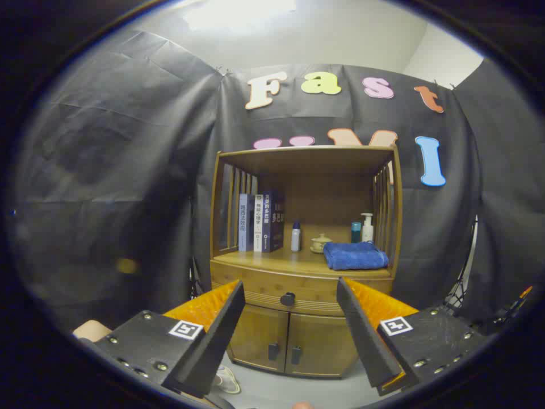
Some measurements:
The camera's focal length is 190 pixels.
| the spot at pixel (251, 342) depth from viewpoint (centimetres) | 49.5 |
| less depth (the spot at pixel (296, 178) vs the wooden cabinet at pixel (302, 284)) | wooden cabinet at pixel (302, 284) |
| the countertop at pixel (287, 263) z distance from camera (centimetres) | 56.8 |
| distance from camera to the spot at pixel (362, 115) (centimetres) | 84.2 |
